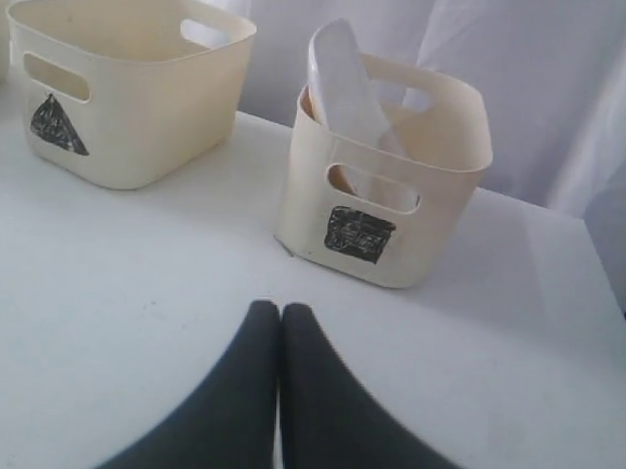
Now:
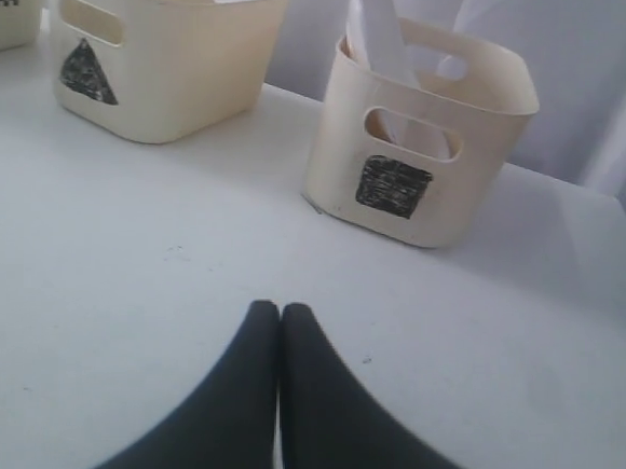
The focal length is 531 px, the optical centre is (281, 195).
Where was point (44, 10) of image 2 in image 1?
[13, 45]
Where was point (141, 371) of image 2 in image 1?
[114, 447]
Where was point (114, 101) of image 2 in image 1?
[86, 152]
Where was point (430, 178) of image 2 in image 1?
[393, 228]
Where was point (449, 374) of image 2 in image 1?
[411, 427]
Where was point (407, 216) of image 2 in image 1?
[374, 260]
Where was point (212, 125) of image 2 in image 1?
[184, 164]
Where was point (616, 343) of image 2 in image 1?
[571, 379]
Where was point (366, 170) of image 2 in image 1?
[332, 219]
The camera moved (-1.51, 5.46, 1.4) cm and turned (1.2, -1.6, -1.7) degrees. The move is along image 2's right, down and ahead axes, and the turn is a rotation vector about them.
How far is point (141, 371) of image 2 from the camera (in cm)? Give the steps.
In image 1: (114, 447)
Lens distortion: small
Corrected for the turn = (114, 447) rotated by (-1.2, 1.6, 1.7) degrees = (121, 454)
Disparity in y = 454 − 371 = 83 px
Pixels from centre = 454 − 195 = 259 px
Depth = (focal length × move down − pixels from centre × move ahead) ÷ disparity = (531 × 5.46 − 259 × 1.4) ÷ 83 = (2899.26 − 362.6) ÷ 83 = 2536.66 ÷ 83 = 30.6 cm
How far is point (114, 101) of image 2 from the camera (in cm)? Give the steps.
In image 1: (86, 152)
Lens distortion: small
Corrected for the turn = (86, 152) rotated by (-1.2, 1.6, 1.7) degrees = (104, 158)
Disparity in y = 158 − 101 = 57 px
Pixels from centre = 158 − 195 = -37 px
Depth = (focal length × move down − pixels from centre × move ahead) ÷ disparity = (531 × 5.46 − (-37) × 1.4) ÷ 57 = (2899.26 − (-51.8)) ÷ 57 = 2951.06 ÷ 57 = 51.8 cm
